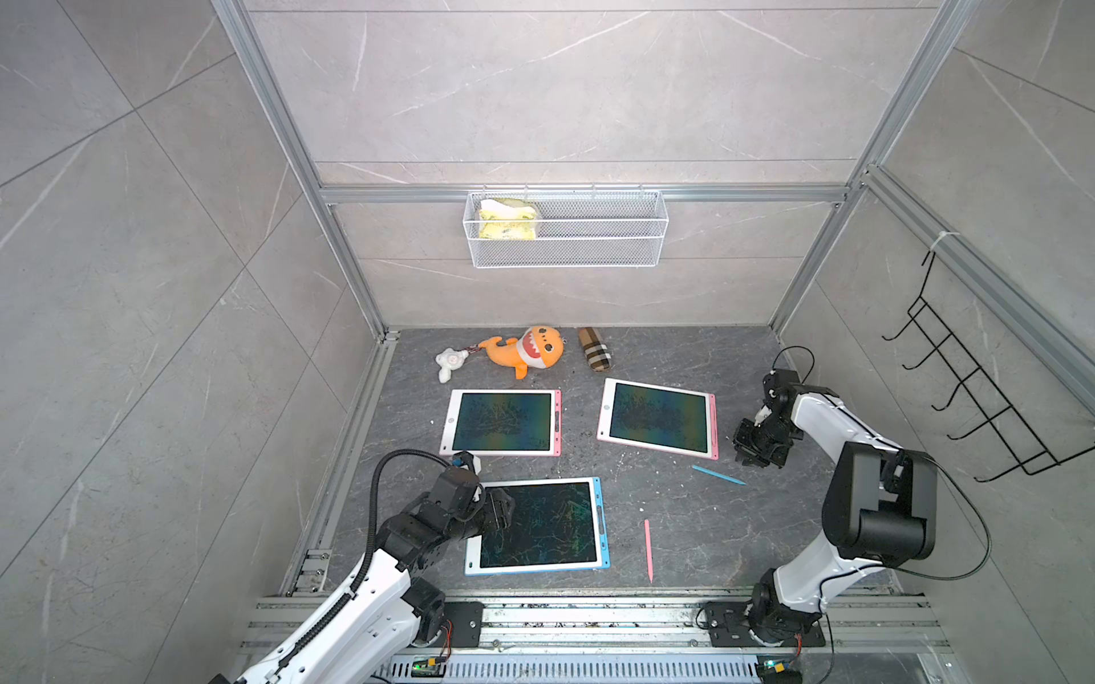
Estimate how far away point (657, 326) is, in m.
1.233
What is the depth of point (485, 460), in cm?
96.4
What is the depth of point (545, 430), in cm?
100.9
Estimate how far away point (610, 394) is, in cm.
107.7
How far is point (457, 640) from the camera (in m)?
0.729
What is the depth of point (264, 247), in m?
0.786
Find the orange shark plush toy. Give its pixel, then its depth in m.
(540, 347), 1.073 m
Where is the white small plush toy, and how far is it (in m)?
(449, 359), 1.099 m
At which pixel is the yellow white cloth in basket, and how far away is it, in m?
(504, 219), 0.886 m
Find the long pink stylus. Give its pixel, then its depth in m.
(650, 550), 0.834 m
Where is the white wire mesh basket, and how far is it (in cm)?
(527, 227), 88.1 cm
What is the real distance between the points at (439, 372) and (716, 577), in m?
0.794
